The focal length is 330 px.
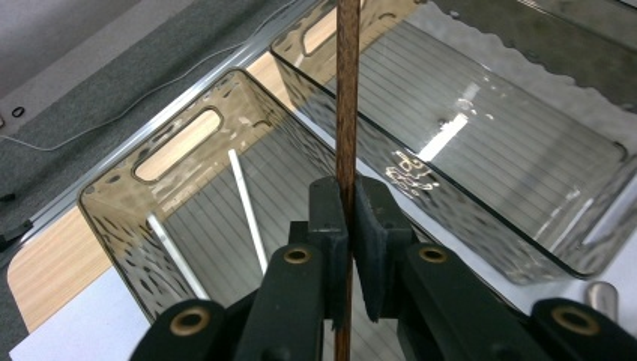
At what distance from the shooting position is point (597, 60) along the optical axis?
230 millimetres

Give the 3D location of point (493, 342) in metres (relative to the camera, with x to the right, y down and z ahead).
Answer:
(0.026, 0.024, 0.048)

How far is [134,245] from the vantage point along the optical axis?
249mm

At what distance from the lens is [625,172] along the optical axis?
25.0cm

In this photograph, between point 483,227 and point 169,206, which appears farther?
point 169,206

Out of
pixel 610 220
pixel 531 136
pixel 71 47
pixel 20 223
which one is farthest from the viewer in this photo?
pixel 71 47

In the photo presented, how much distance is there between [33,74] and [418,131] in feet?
5.767

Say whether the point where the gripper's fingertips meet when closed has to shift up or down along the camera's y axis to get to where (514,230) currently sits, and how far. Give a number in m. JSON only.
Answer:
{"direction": "down", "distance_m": 0.022}

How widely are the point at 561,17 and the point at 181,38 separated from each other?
1.407 m

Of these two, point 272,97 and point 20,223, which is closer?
point 272,97

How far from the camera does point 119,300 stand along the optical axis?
27.3cm

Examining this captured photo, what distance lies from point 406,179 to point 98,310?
0.276 meters

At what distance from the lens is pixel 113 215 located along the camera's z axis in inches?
10.07

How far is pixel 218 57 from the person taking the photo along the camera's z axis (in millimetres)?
1269

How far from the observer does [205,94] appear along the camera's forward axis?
25.2 cm

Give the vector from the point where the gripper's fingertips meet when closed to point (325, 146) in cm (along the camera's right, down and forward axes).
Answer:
(-0.5, -2.9, 11.0)

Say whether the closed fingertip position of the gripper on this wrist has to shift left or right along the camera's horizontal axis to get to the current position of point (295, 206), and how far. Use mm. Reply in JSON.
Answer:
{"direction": "left", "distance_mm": 29}

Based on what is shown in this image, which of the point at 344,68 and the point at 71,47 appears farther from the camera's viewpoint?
the point at 71,47

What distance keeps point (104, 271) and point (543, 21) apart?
0.409 metres

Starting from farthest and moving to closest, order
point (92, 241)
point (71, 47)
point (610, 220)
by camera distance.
point (71, 47), point (92, 241), point (610, 220)

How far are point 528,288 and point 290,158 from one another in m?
0.215

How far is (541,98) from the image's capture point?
288mm

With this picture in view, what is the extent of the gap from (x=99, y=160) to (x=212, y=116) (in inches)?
44.20

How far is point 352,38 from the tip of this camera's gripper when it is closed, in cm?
5.3

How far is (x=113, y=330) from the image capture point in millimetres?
264

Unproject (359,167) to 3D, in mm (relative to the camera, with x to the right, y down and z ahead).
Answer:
(38, -11, 289)

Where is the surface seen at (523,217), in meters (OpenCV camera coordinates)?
(0.163, 0.029, 0.254)
